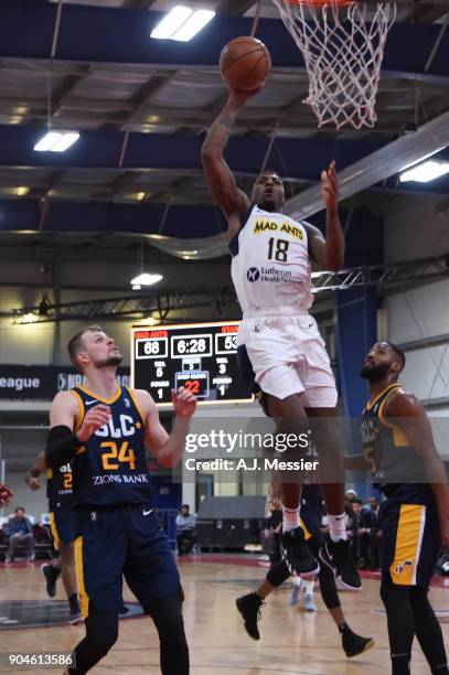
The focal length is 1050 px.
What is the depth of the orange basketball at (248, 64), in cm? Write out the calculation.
Edge pixels: (244, 35), (244, 93)
True span: about 31.1 cm
Span in the image = 93 - 35 = 58 px
Distance = focal length * true span / span in the image = 1050 * 31.1 / 58 = 563.0 cm
